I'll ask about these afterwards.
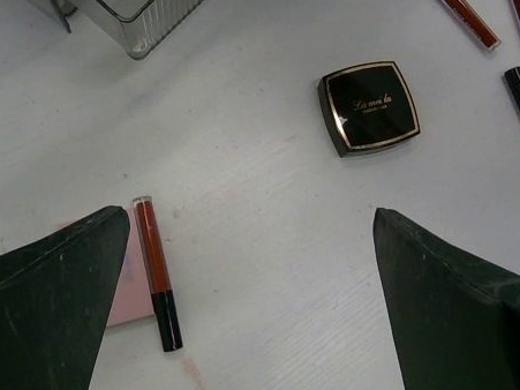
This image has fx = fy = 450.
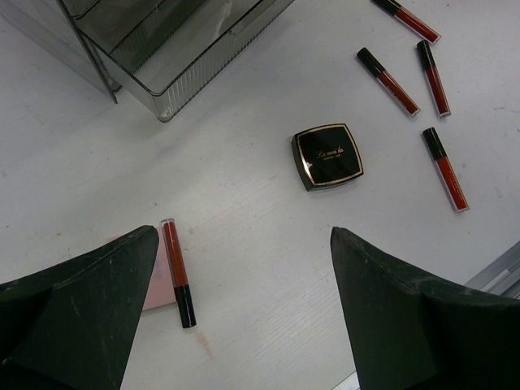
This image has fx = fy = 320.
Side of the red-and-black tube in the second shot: left.
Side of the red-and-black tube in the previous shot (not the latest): left.
